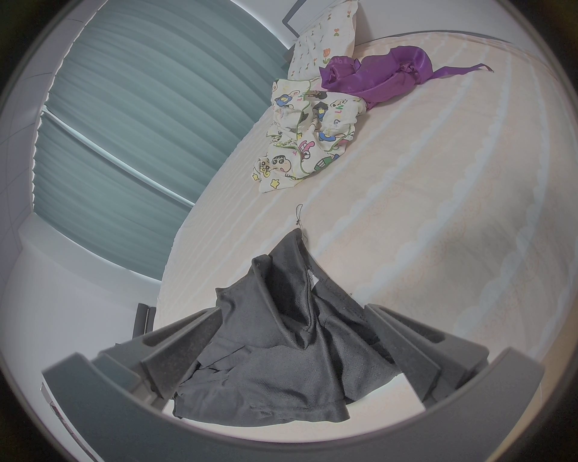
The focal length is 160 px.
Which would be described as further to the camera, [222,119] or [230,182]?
[222,119]

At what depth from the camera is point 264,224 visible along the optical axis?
29.4 centimetres

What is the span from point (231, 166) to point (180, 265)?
601mm

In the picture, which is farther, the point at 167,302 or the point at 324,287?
the point at 167,302

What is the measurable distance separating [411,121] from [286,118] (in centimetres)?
22.3

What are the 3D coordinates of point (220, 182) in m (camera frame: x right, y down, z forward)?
(-0.386, -0.278, 0.818)

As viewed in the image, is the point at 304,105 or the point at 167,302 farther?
the point at 167,302

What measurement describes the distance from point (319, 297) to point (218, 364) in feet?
0.67

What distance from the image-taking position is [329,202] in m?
0.21

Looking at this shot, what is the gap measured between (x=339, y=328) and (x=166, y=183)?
1832 mm

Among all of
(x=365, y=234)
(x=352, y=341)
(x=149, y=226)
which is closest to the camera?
(x=352, y=341)

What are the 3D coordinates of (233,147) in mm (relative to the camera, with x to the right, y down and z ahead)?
(-531, -807, 1343)

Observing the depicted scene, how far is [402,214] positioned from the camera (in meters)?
0.14

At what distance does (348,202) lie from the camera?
0.19 meters

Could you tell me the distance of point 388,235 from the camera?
0.14 metres

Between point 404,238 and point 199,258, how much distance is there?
1.885 feet

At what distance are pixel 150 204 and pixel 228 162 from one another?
3.948ft

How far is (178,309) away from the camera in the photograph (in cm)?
46.9

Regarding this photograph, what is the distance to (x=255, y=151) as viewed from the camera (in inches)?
23.31

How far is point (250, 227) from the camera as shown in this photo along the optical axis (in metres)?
0.33

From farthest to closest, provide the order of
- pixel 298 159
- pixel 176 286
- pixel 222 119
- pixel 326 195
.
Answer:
pixel 222 119, pixel 176 286, pixel 298 159, pixel 326 195

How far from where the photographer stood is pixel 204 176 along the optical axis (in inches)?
55.72

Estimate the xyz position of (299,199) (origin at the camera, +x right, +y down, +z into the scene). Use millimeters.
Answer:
(18, -52, 255)
